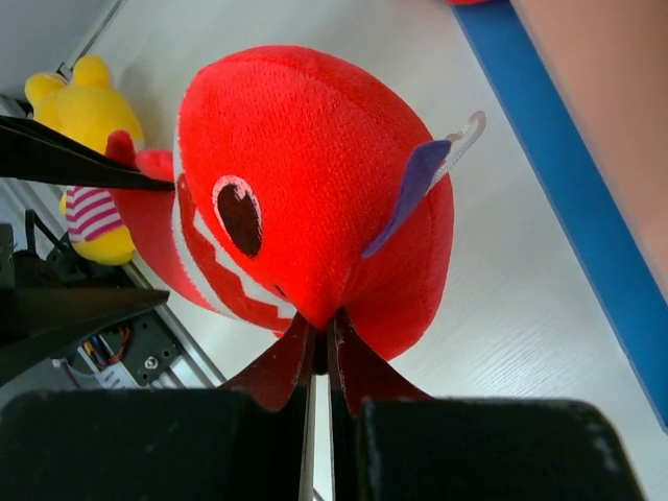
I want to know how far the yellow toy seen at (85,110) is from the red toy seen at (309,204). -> Close to 0.369 m.
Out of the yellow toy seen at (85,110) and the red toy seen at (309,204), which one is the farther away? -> The yellow toy is further.
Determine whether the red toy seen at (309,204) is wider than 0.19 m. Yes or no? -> No.
